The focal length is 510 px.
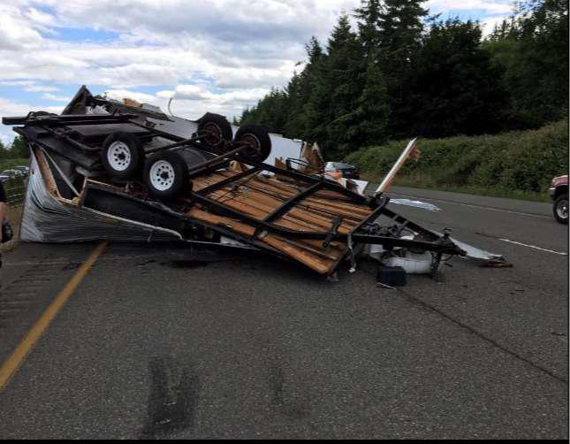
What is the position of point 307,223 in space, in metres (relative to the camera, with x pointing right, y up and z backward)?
(0.30, -0.02, -6.70)

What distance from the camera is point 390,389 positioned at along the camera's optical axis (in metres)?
3.47

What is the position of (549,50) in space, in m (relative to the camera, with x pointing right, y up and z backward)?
(17.78, 11.51, -34.53)

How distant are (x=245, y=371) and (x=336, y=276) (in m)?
2.62

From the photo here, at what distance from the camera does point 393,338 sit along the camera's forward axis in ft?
14.4

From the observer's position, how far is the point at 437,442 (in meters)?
2.84

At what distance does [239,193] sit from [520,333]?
4252mm

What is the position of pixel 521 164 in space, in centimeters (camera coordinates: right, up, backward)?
(1016, 248, -2202)

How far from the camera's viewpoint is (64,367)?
3.87 metres

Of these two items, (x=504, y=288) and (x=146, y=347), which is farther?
(x=504, y=288)

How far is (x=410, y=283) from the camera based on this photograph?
614 cm

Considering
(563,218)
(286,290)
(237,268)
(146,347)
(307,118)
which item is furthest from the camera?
(307,118)

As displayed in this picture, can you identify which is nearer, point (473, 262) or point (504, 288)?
point (504, 288)

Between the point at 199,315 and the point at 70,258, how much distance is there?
352 cm

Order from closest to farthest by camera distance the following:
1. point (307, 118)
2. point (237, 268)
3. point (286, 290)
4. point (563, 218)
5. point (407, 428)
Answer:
point (407, 428), point (286, 290), point (237, 268), point (563, 218), point (307, 118)

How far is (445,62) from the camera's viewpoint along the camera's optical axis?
1630 inches

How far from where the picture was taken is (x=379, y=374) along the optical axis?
3.69m

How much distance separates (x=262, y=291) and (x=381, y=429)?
116 inches

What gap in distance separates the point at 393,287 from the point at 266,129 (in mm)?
4605

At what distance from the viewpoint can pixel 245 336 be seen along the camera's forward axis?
4.44 meters

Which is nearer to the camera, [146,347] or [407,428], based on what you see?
[407,428]

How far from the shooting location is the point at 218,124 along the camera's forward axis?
9695 mm

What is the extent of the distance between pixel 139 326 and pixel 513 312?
3.61 metres
